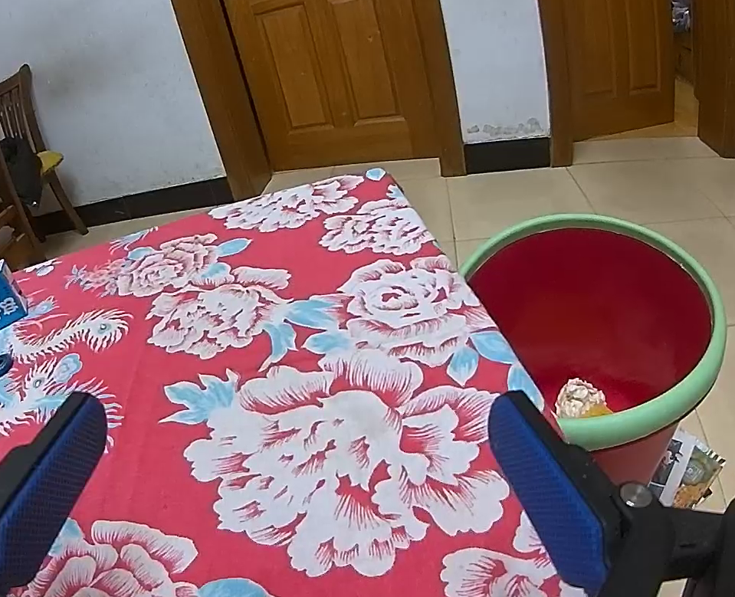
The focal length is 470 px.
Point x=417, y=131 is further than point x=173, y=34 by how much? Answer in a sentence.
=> The distance from the camera to point x=417, y=131 exceeds that to point x=173, y=34 by 0.41m.
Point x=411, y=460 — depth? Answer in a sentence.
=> Seen from the camera, point x=411, y=460 lies at a depth of 0.24m.
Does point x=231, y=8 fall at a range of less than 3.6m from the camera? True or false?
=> True.
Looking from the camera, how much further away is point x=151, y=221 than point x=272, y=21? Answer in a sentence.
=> How much farther point x=151, y=221 is than point x=272, y=21 from the camera: 0.29m.
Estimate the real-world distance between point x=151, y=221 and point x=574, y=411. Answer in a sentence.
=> The Euclidean distance from point x=151, y=221 to point x=574, y=411 measures 2.01m.
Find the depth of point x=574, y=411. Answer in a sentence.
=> Looking through the camera, point x=574, y=411 is about 0.51m away.
